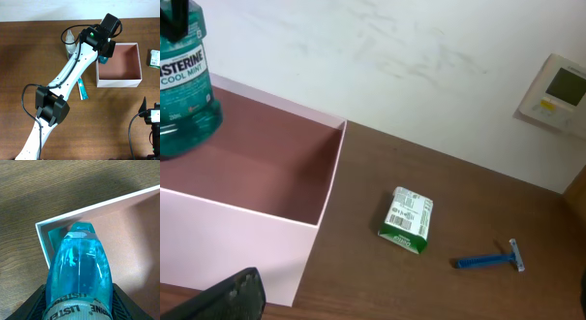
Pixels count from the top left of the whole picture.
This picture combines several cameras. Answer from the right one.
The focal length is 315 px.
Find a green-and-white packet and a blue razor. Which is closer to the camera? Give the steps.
Green-and-white packet: at (409, 221), depth ≈ 37.2 cm
Blue razor: at (492, 258), depth ≈ 41.4 cm
Depths: 37.2 < 41.4
Closer: green-and-white packet
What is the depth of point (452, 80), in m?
0.589
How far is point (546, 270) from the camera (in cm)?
45.9
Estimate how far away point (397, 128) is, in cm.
63.1
